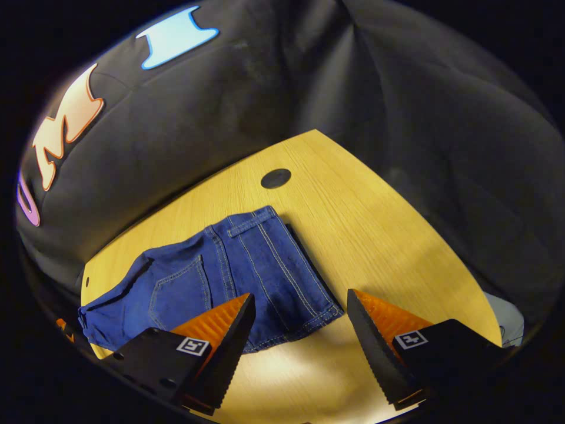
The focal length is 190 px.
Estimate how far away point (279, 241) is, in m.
0.21
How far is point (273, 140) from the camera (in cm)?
42.1
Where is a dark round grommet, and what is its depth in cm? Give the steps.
Location: (275, 178)
Edges: (262, 185), (290, 171)
Span in the image = √((290 − 262)² + (185 − 171)²) = 31 px
Actual span ≈ 5.6 cm
Distance from the camera = focal length × actual span / span in the image = 190 × 5.6 / 31 = 34.3 cm
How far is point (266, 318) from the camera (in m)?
0.15
